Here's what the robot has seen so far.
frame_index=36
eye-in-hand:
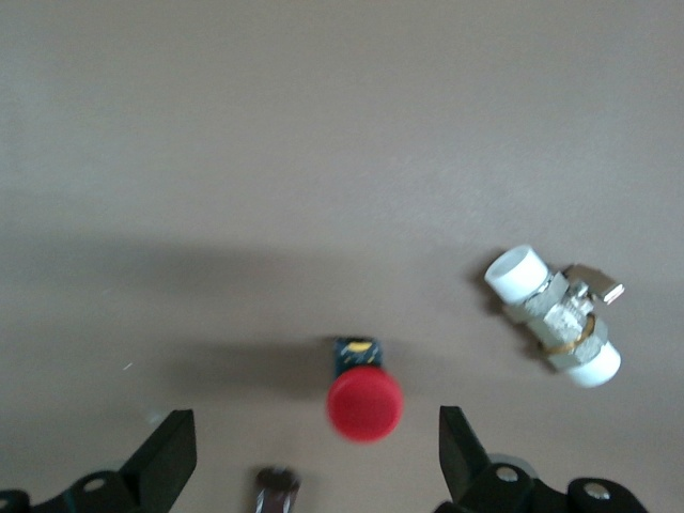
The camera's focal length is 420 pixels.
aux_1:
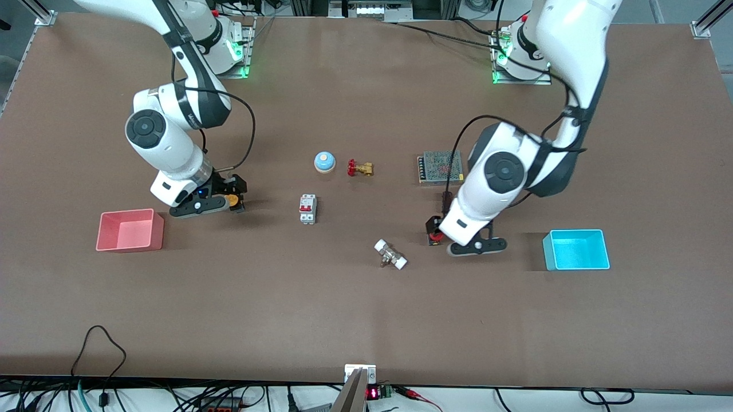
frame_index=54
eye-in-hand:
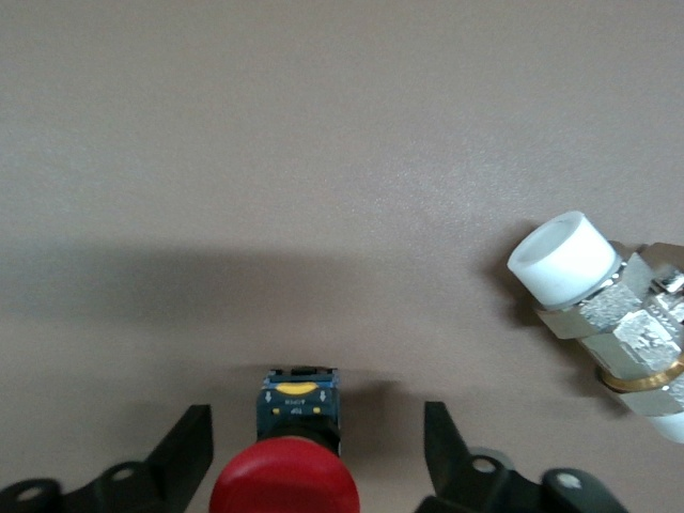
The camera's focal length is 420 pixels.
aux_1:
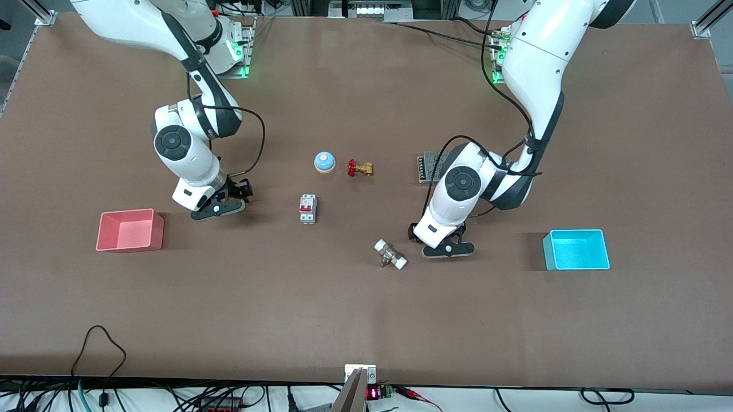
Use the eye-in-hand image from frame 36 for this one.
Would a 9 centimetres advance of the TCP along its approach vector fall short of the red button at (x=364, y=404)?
No

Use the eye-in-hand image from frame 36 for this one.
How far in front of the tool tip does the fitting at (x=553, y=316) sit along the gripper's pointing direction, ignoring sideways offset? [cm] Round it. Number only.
9

